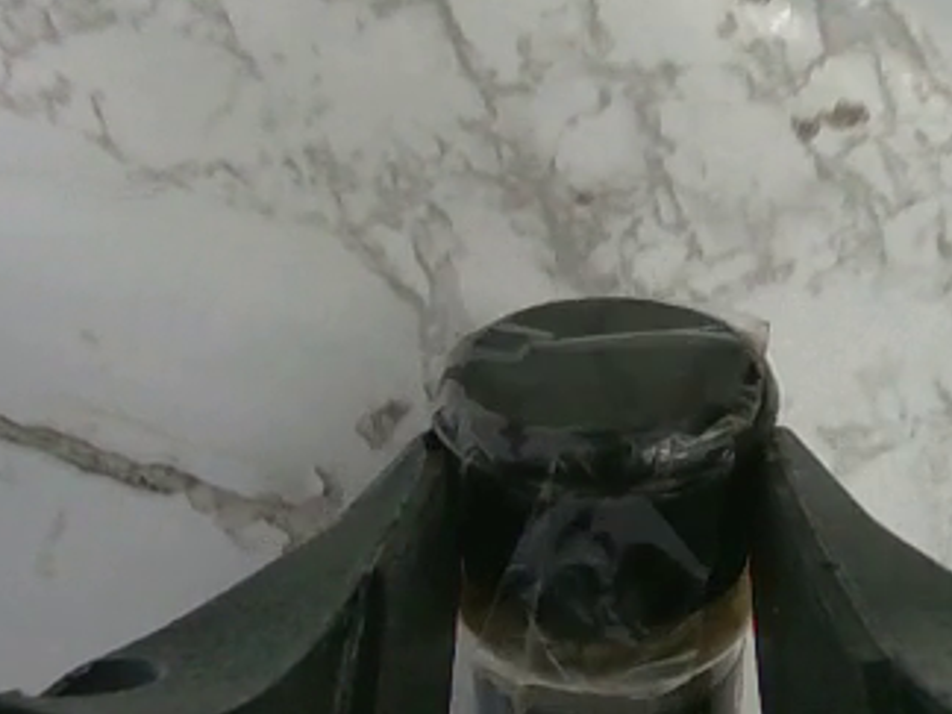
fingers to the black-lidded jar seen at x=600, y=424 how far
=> 2.2 cm
